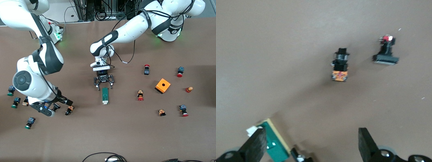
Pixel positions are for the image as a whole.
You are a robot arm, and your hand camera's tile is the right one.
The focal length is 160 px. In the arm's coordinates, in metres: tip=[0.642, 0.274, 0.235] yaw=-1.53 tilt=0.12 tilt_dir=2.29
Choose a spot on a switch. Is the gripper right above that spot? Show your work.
Switch: pixel (274, 146)
Where the gripper would land: (326, 80)
Gap right in the picture ≈ -0.138 m
Gap up in the picture ≈ -0.174 m
Picture right, in the arm's axes = (cos(yaw), sin(yaw)) = (cos(-1.53), sin(-1.53)) = (0.041, -0.999)
Picture up, in the arm's axes = (-sin(yaw), cos(yaw)) = (0.999, 0.041)
Move = gap right · picture right + gap up · picture up = -0.138 · (0.041, -0.999) + (-0.174) · (0.999, 0.041) = (-0.179, 0.131) m
New position = tip + move = (0.642, 0.274) + (-0.179, 0.131) = (0.463, 0.405) m
Distance to move = √((-0.179)² + 0.131²) = 0.222 m
Lined up (within 0.02 m)? 0.222 ≥ 0.02, so no
